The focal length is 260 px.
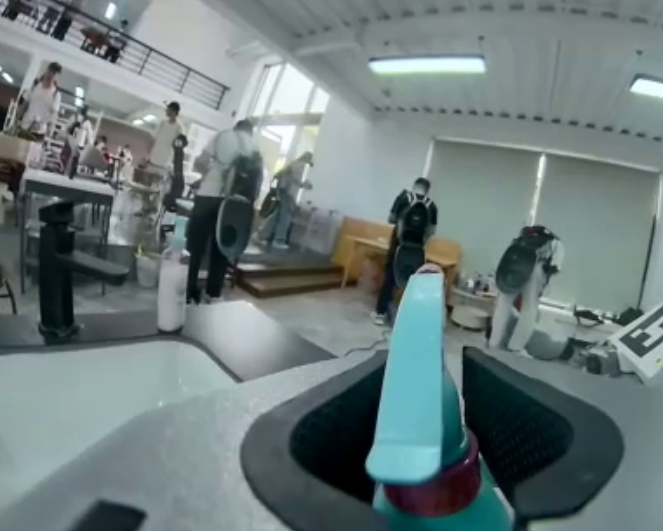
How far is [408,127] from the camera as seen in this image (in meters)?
3.799

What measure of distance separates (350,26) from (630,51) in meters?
2.645

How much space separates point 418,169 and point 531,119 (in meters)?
1.904

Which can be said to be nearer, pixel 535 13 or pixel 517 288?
pixel 535 13

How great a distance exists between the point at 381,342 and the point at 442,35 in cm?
286.9

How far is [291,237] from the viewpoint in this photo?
173.08 inches

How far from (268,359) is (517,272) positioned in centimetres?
236.1

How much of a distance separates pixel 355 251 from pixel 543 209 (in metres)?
2.789

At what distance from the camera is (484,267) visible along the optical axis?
3.368 metres

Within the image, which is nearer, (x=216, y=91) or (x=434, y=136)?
(x=434, y=136)

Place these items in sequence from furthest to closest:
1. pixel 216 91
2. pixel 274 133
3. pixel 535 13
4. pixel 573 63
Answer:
pixel 216 91 > pixel 274 133 > pixel 573 63 > pixel 535 13

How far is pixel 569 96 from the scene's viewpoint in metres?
1.722

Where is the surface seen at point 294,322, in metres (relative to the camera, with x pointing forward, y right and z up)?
(2.496, -0.337, -0.519)

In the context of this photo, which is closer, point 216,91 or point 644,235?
point 644,235

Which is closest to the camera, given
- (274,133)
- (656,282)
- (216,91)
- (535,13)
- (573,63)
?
(535,13)

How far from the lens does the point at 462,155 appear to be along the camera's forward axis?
3.402 m

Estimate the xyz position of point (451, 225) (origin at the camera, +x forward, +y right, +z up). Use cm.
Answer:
(361.4, 177.1, 57.7)

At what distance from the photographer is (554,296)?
2.776m

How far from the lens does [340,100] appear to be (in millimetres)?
3541

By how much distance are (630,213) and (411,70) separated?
3.488 metres

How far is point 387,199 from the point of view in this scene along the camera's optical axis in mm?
4124

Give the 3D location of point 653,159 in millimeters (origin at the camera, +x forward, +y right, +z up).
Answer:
(1564, 4101, 1263)

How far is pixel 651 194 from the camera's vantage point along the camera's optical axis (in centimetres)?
172.8
